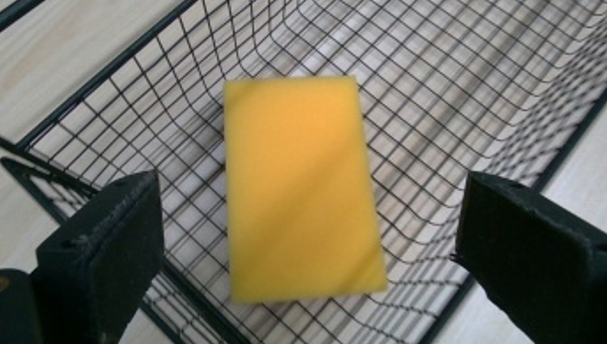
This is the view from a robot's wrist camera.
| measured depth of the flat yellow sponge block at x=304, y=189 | 17.2 cm |
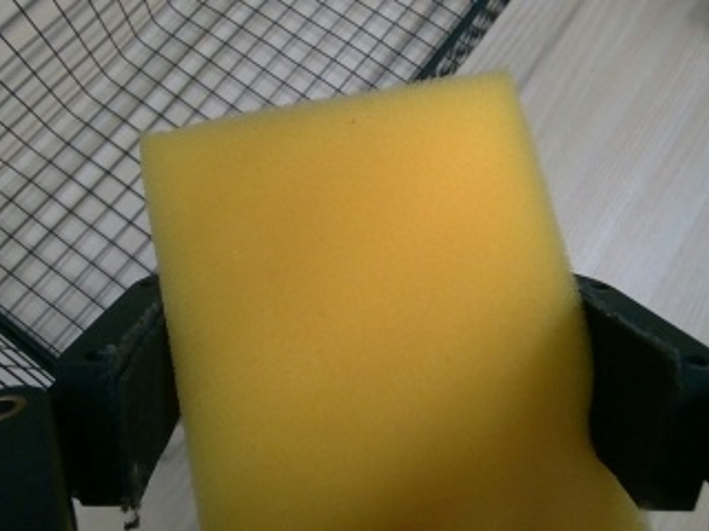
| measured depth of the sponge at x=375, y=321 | 7.7 cm |
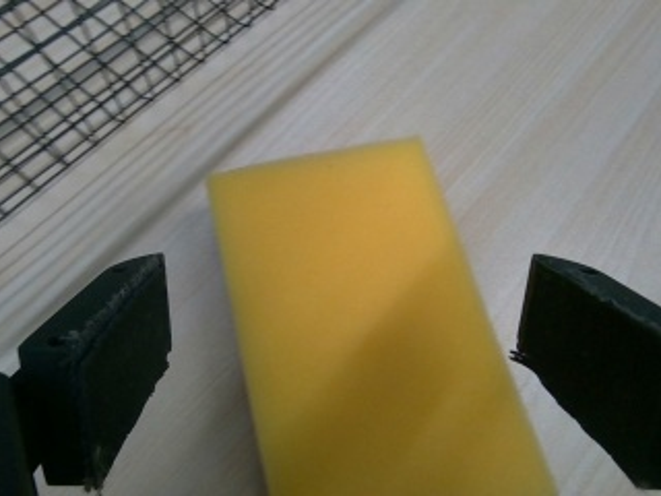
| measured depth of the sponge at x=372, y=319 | 12.4 cm |
